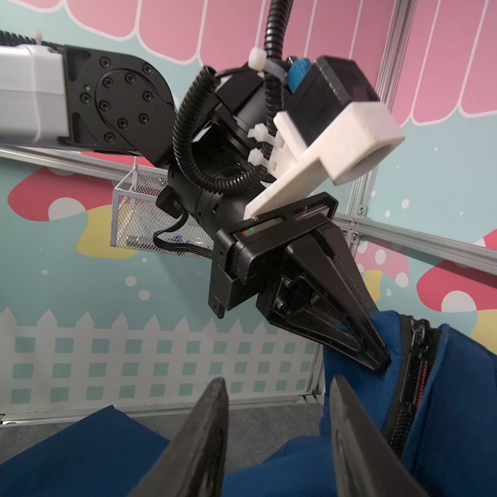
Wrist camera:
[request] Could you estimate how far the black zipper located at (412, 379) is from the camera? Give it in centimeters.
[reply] 13.3 cm.
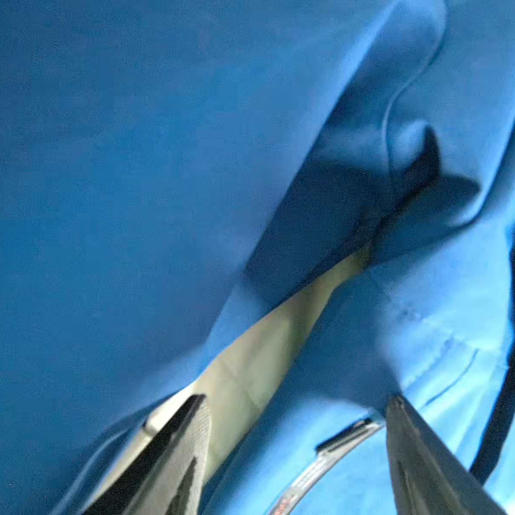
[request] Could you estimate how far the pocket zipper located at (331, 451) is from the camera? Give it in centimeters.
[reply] 10.8 cm.
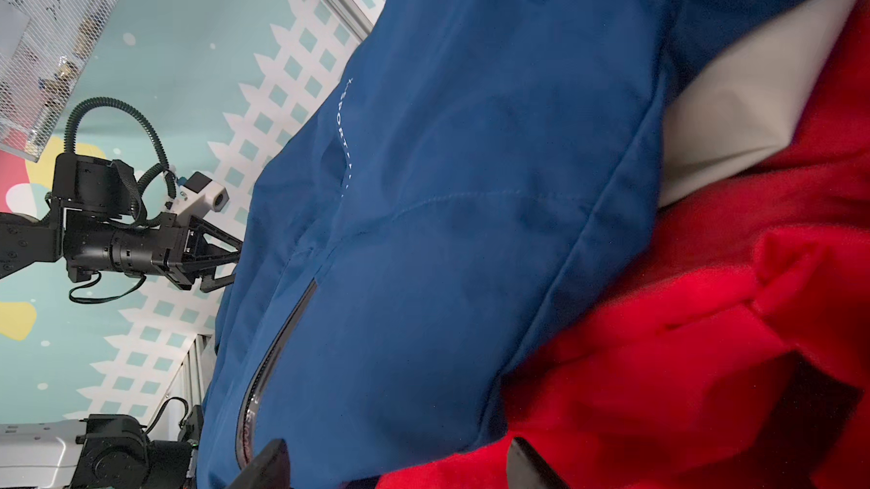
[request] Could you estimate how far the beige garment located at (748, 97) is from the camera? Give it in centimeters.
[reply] 10.6 cm.
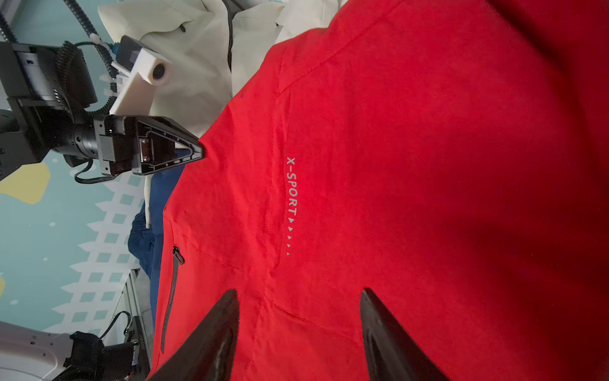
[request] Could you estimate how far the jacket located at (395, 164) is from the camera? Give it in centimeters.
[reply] 14.3 cm.
